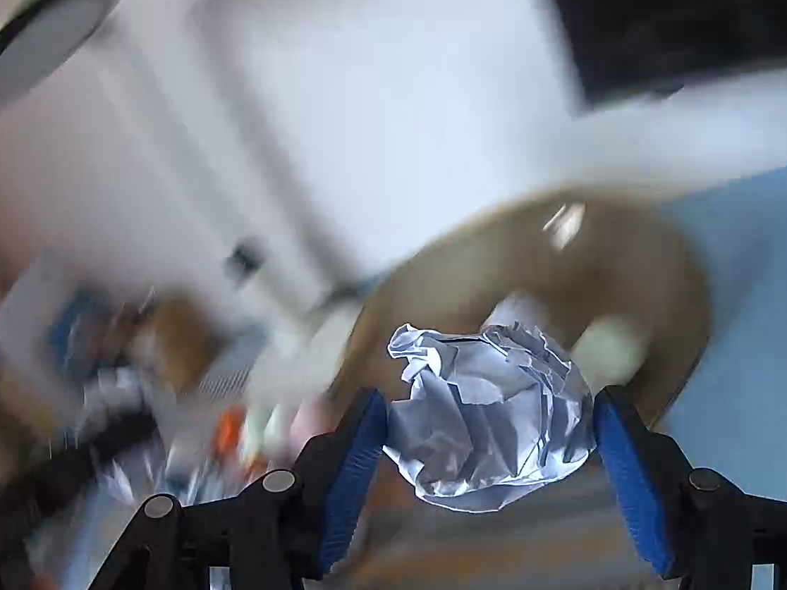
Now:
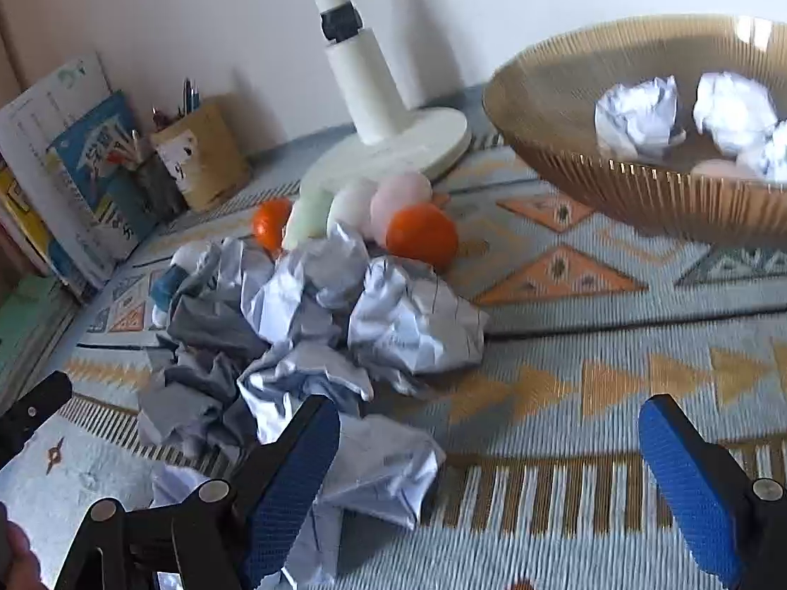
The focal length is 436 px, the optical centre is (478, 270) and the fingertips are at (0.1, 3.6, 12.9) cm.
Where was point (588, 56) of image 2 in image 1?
[437, 271]
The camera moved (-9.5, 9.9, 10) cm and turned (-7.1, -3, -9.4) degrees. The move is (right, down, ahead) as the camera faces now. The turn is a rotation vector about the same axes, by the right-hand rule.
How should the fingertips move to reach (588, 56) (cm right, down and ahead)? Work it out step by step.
In image 1: (437, 271)
Lens distortion: too large to triangulate
Depth ≈ 29.2 cm
Right of the camera ≈ 8.3 cm
Down from the camera ≈ -16.1 cm
From the fingertips = (right, down, depth) - fingertips = (8.3, -16.1, 29.2) - (0.1, 3.6, 12.9) = (8.2, -19.7, 16.3) cm
Between the fingers? no
